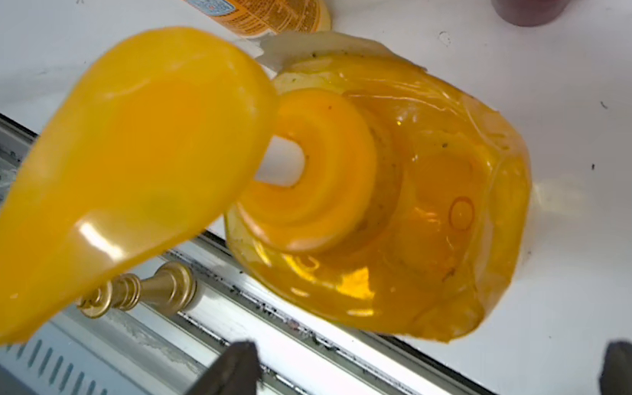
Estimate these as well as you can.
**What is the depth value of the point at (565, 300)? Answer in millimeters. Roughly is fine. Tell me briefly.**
Roughly 292 millimetres.

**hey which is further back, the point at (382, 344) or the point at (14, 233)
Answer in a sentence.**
The point at (382, 344) is the farther one.

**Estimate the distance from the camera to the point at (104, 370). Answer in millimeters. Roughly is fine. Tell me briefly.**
Around 416 millimetres.

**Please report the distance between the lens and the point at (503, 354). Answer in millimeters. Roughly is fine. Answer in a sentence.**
I'd say 306 millimetres.

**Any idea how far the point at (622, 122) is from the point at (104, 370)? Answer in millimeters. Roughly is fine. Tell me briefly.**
375 millimetres

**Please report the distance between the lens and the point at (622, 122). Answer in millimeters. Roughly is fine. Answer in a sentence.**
It's roughly 280 millimetres from the lens.

